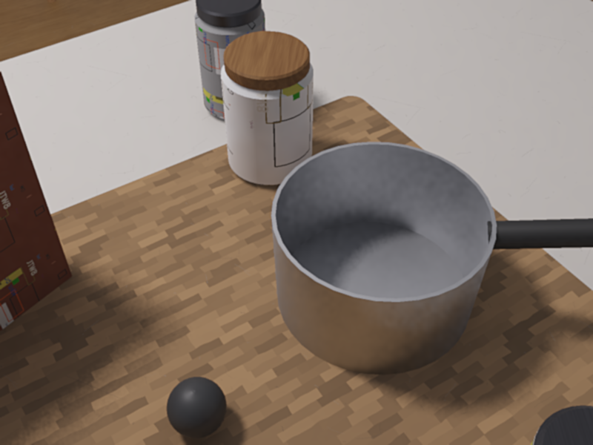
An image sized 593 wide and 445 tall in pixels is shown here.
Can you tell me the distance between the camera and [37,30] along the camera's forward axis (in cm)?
206.1

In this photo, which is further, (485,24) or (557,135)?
(485,24)

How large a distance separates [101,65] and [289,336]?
1.474ft

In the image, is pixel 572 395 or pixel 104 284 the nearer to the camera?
pixel 572 395

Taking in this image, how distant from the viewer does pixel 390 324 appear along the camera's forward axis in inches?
19.97

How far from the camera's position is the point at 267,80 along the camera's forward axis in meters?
0.616

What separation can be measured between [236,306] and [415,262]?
0.530ft

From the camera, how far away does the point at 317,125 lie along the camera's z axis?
77.3 cm

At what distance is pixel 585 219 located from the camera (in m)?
0.528

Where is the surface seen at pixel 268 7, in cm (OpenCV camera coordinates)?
(-3.7, -28.5, 94.9)

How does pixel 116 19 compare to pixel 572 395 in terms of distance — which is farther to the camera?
pixel 116 19

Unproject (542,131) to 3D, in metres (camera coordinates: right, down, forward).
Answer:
(0.264, -0.097, 0.767)

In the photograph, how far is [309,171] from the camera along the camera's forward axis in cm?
59.7

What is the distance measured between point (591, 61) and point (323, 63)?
322 mm

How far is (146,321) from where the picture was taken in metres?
0.593

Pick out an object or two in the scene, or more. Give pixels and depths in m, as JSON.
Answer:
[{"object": "ball", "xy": [196, 407], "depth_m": 0.493}]

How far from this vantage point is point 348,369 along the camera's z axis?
1.835 feet

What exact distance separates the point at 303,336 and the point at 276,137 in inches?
7.60
